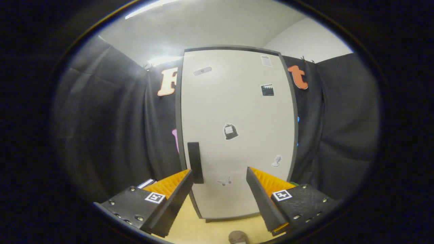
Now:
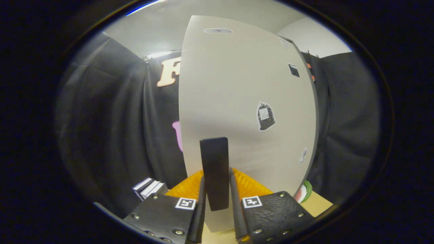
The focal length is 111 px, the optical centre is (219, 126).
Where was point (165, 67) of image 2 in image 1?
[165, 77]
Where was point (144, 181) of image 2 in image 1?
[146, 182]
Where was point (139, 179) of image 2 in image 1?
[141, 180]
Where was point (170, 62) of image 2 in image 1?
[169, 72]
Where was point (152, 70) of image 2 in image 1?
[152, 79]
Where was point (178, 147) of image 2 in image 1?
[176, 152]
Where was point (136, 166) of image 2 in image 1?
[138, 168]
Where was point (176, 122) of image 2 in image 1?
[175, 130]
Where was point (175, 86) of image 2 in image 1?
[175, 96]
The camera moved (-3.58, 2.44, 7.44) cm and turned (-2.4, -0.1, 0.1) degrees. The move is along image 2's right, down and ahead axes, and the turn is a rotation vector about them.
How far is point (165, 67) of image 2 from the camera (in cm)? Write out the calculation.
Match in image 1: (165, 77)
Lens distortion: too large to triangulate
Depth ≈ 74.9 cm
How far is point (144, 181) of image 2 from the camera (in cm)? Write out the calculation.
Match in image 1: (146, 182)
Lens distortion: too large to triangulate
Depth ≈ 39.3 cm
